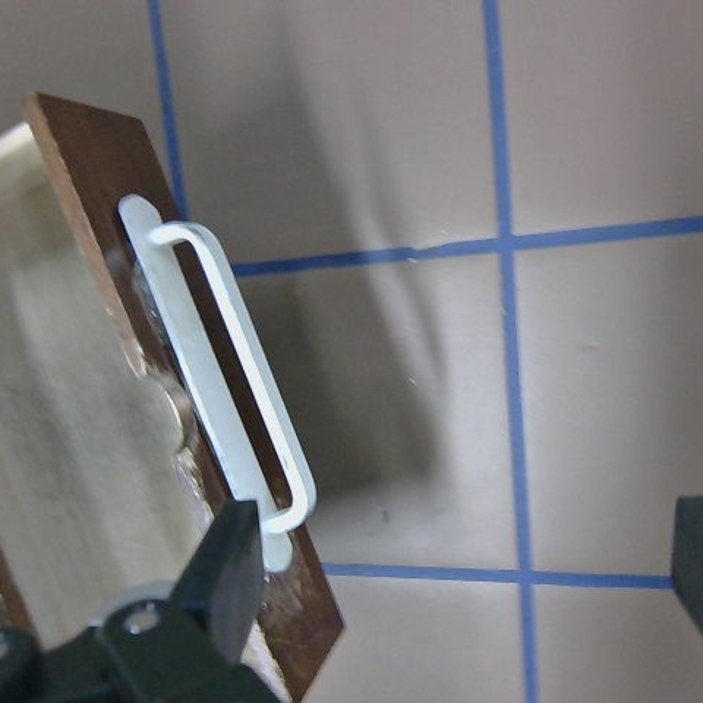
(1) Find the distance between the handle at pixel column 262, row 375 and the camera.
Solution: 34 centimeters
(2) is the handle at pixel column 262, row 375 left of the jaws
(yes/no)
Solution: Yes
